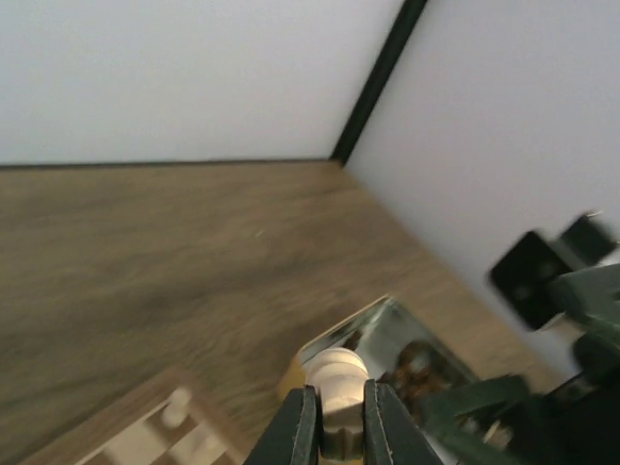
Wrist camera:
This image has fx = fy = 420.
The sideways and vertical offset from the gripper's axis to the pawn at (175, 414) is 12.6 centimeters to the left and 17.1 centimeters down.
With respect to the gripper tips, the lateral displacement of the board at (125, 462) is 15.1 centimeters to the left.
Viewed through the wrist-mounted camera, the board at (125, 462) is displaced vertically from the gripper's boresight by 18.1 centimeters down.
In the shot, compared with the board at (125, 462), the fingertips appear higher.
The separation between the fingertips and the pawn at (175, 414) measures 27.0 centimeters.
